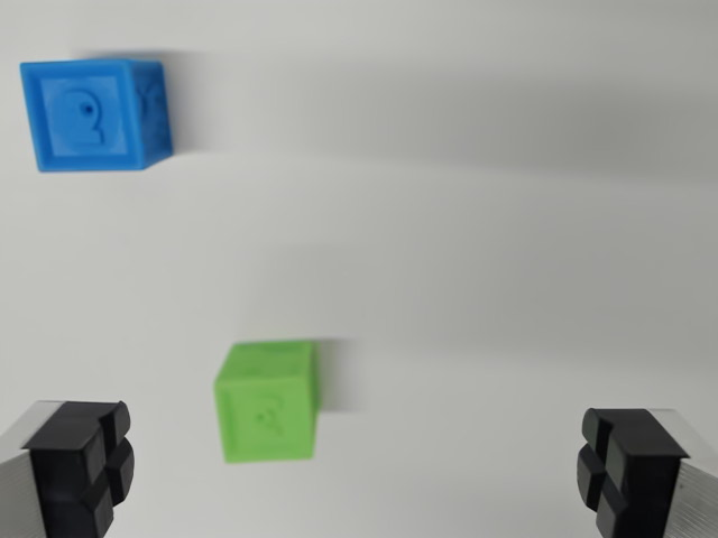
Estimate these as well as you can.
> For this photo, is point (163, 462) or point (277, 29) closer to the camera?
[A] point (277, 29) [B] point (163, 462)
A
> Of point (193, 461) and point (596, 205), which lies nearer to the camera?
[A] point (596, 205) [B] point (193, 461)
A
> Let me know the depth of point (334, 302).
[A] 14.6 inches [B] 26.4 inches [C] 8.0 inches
A
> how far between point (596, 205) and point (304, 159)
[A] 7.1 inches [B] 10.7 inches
A
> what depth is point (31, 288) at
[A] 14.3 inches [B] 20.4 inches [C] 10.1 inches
A
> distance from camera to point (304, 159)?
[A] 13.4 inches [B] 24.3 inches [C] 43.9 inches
A
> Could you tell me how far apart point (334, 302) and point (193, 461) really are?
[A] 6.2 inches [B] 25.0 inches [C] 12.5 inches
A
